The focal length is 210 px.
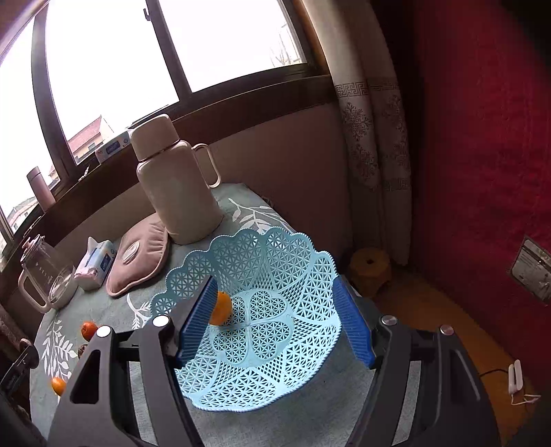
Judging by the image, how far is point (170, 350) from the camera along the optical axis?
0.200 ft

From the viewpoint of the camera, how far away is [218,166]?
0.628m

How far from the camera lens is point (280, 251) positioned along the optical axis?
257mm

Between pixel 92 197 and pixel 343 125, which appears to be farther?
pixel 343 125

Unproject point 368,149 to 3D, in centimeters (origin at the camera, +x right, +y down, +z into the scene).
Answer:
(34.7, -27.5, 67.9)

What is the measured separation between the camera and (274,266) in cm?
26.2

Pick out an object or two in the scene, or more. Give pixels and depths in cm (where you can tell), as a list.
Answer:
- orange [220, 308]
- wooden stool [370, 271]: 87.7 cm
- light blue lattice basket [275, 261]: 26.2 cm

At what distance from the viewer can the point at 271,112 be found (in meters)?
0.621

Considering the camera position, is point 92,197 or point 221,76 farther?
point 221,76

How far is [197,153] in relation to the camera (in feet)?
1.887

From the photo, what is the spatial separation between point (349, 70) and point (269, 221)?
0.593 metres

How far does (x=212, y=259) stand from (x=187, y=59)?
0.705 meters

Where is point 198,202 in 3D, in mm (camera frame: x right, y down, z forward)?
(-140, -44, 376)

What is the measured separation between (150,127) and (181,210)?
0.163m

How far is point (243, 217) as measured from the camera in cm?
39.6

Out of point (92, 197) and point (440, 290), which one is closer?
point (92, 197)

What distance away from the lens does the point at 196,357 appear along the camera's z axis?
18.9 cm

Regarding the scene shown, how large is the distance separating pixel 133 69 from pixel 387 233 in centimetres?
124.5
